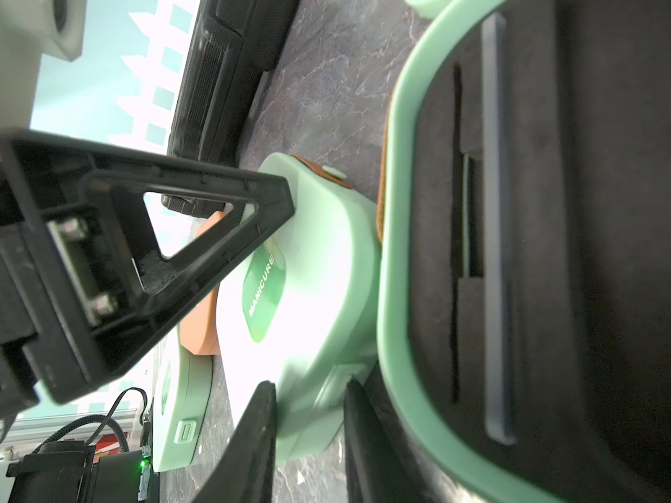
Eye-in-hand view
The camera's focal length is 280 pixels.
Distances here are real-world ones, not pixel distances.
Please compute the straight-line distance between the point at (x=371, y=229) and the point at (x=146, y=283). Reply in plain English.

distance from the point at (x=371, y=229) to the point at (x=146, y=283) is roughly 8.1 cm

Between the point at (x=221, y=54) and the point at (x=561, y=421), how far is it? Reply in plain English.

The straight-line distance between the point at (x=561, y=421) and the point at (x=221, y=54) is 29.4 cm.

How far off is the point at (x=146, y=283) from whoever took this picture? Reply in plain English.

The point at (x=146, y=283) sits 9.5 cm from the camera.

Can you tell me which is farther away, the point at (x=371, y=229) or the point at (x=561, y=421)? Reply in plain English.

Looking at the point at (x=371, y=229) and the point at (x=561, y=421), the one further back is the point at (x=371, y=229).

